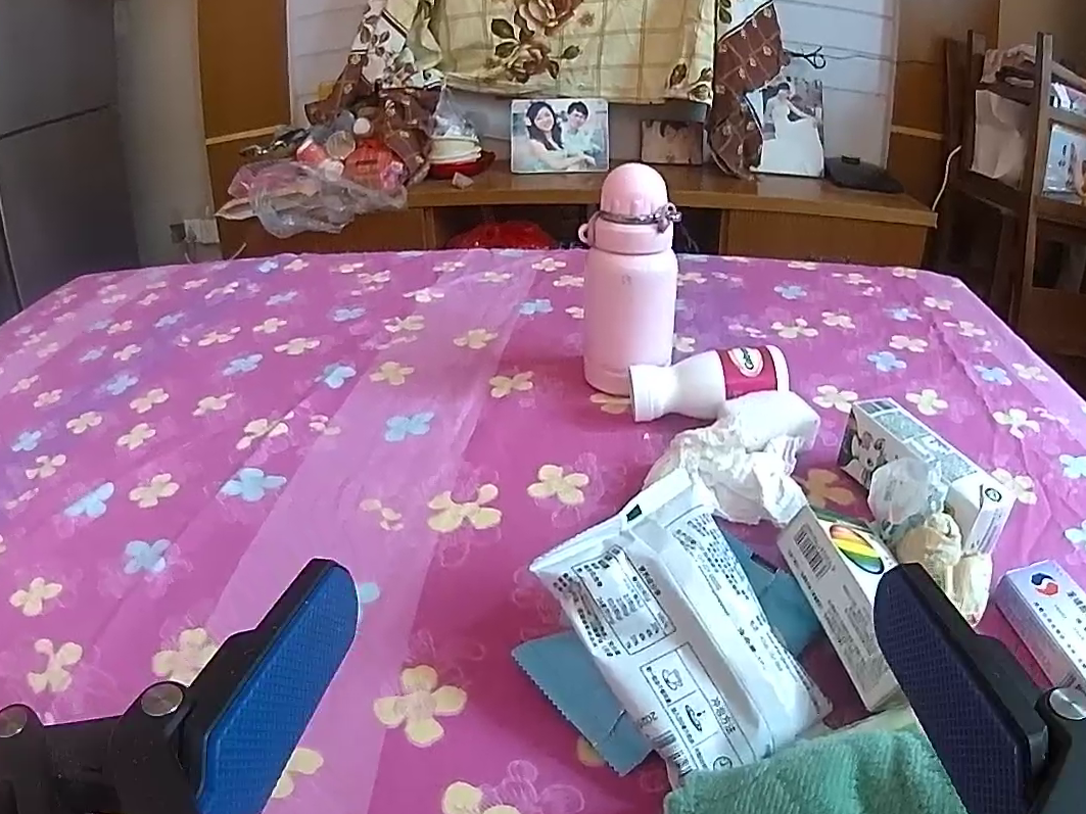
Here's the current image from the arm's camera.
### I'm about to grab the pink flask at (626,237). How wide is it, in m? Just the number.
0.065

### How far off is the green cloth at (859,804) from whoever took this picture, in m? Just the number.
0.154

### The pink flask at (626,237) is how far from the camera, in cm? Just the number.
42.2

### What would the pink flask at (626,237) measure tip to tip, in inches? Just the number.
6.6

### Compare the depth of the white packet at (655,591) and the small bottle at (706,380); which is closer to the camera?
white packet

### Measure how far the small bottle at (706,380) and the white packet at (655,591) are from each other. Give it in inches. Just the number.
8.3

